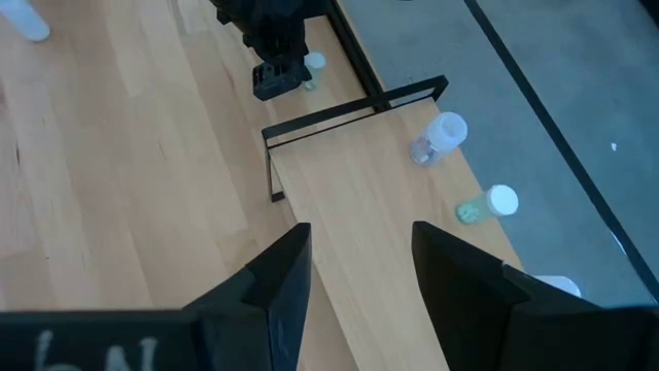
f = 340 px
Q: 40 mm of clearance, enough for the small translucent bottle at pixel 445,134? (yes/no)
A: Yes
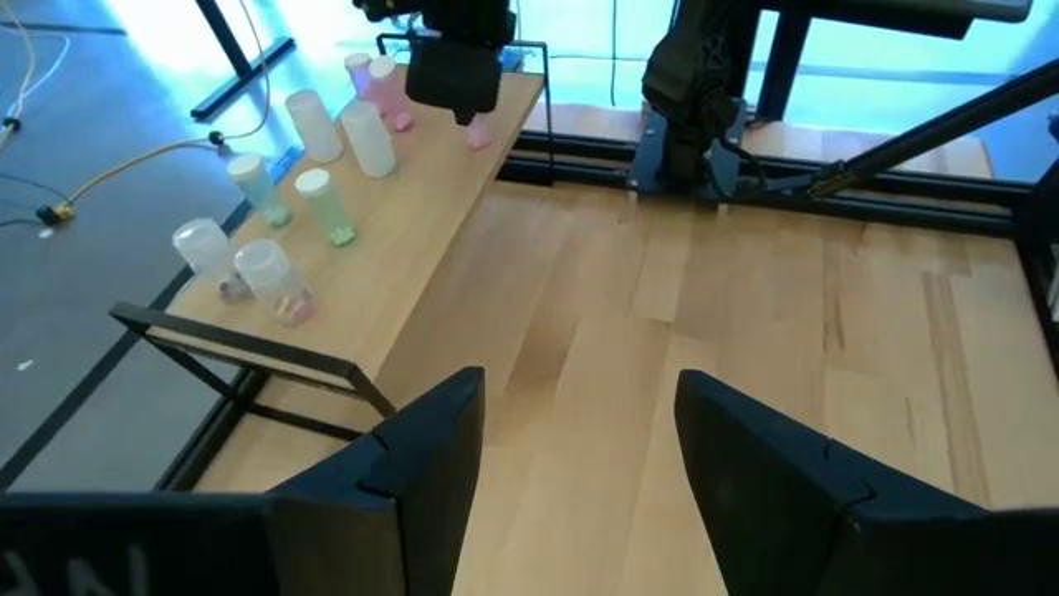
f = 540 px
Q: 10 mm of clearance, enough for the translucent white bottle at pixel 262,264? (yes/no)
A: No
